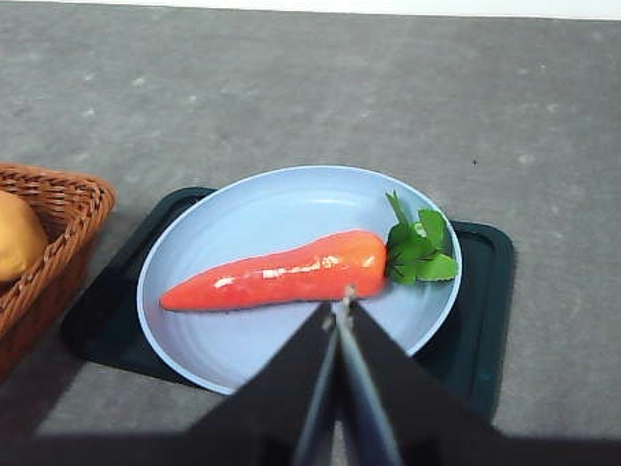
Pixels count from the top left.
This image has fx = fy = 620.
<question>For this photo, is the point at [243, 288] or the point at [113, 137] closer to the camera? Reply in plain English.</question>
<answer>The point at [243, 288] is closest.</answer>
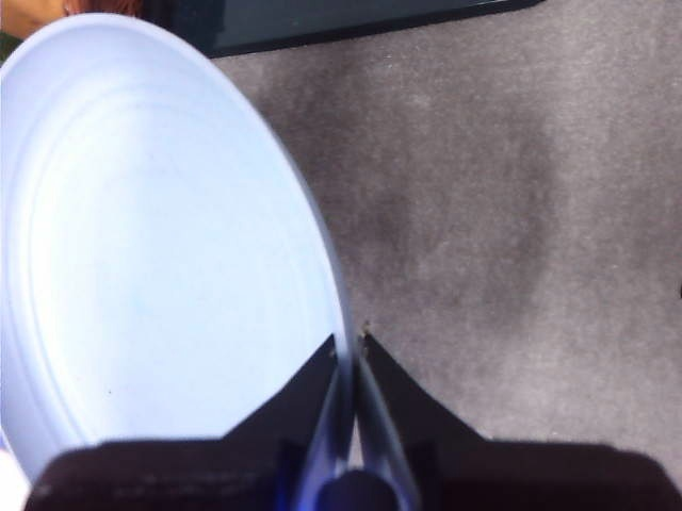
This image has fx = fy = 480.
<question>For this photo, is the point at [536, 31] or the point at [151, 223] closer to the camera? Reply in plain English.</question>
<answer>The point at [151, 223] is closest.</answer>
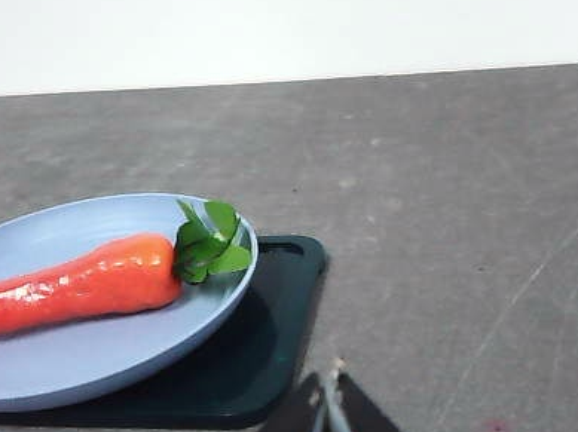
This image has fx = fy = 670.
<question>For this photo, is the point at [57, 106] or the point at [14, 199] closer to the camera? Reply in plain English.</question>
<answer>The point at [14, 199] is closest.</answer>
